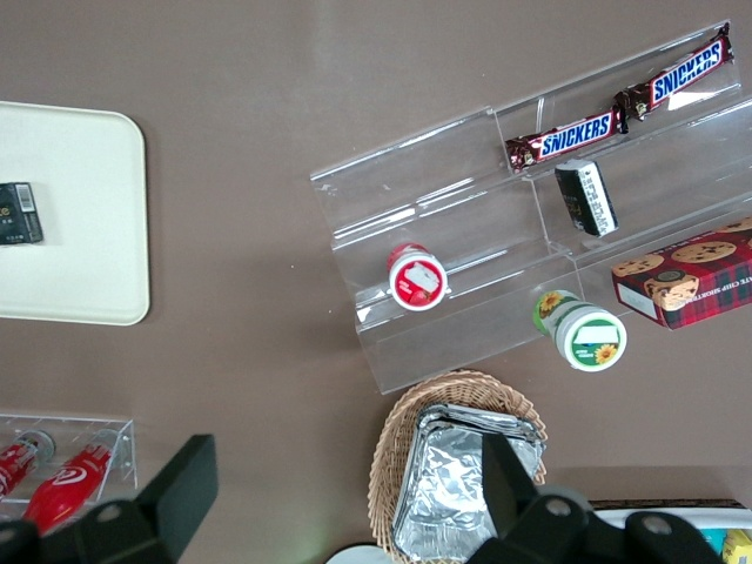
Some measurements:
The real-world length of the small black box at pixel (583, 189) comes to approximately 78 millimetres.
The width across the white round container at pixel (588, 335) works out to 46 millimetres.
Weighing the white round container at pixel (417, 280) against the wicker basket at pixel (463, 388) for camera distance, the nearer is the white round container.
